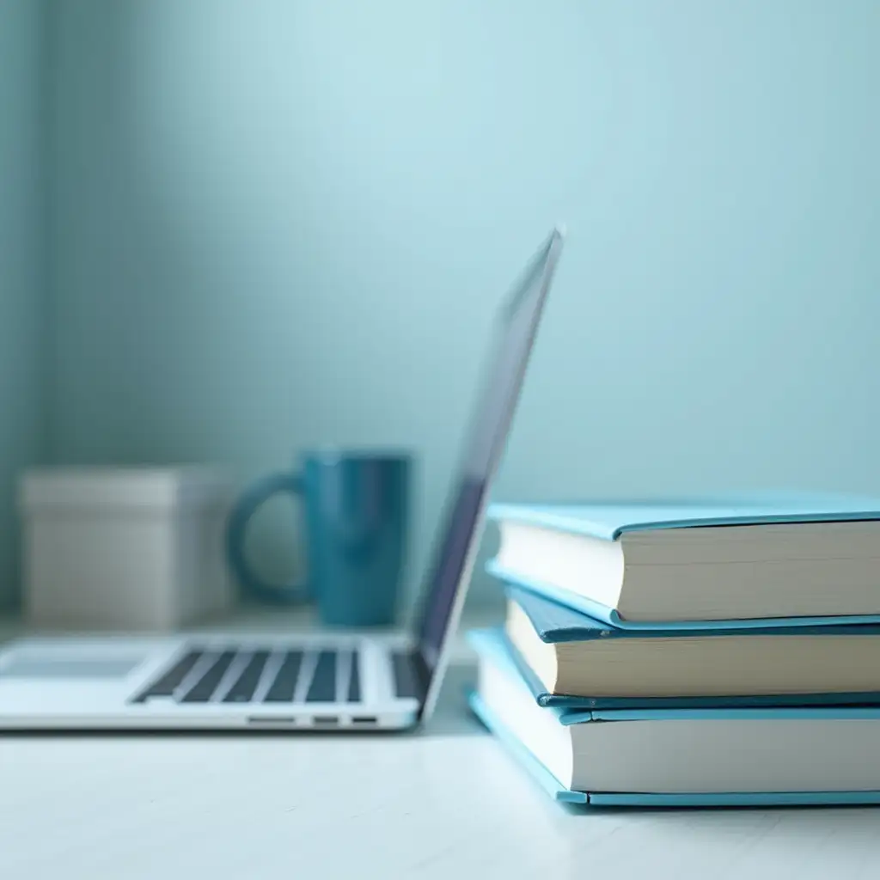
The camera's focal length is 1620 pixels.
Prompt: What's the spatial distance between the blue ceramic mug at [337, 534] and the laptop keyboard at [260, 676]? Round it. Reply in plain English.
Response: I get 21 centimetres.

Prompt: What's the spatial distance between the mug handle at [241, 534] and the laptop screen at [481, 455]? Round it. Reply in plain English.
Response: I get 28 centimetres.

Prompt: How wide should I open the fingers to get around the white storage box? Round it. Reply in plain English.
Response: I'd say 12 centimetres.

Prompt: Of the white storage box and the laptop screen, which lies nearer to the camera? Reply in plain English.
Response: Going with the laptop screen.

